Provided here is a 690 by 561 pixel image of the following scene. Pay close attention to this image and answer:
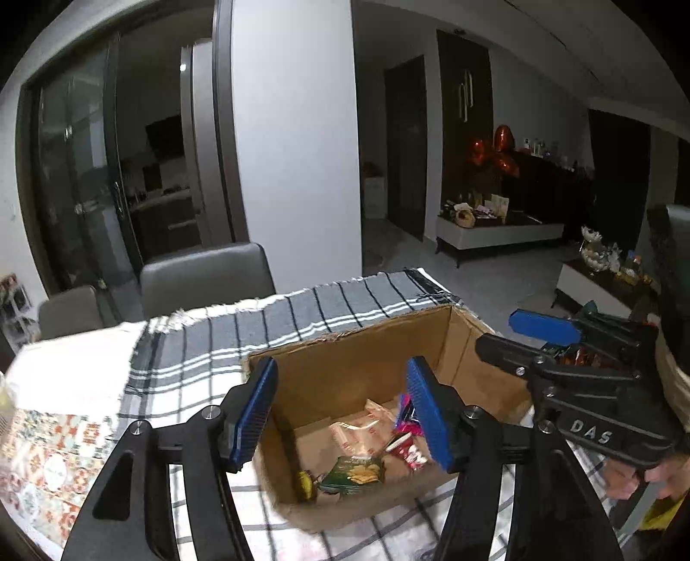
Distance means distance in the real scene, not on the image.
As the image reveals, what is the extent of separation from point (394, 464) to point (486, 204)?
8.690ft

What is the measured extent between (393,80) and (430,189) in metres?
1.51

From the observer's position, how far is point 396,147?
9.356ft

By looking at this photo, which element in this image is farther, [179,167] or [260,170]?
[179,167]

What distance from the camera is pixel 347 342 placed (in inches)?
10.05

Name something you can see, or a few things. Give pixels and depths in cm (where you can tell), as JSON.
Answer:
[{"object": "plaid cloth", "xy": [207, 345], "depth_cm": 46.2}, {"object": "open cardboard box", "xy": [345, 358], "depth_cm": 26.6}, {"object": "patterned mat", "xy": [48, 453]}, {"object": "low white cabinet", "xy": [500, 235], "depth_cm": 219.3}]

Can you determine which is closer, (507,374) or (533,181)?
(507,374)

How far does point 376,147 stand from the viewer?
124.58 inches

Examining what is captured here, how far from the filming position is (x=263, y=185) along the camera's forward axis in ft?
3.79

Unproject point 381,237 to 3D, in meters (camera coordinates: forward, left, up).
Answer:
(2.939, -0.452, 0.636)

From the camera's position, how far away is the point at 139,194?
259.0cm

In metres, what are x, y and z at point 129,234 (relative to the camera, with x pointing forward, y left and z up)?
(1.103, 1.187, 0.331)

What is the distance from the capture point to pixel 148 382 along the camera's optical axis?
1.213 ft

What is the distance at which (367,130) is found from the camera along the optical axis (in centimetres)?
311.1

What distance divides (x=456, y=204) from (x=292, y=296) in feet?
6.76

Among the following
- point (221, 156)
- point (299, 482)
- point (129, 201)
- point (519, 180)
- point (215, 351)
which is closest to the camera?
point (299, 482)

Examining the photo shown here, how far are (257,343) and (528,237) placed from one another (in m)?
2.98

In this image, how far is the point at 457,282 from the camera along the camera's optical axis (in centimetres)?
202.5
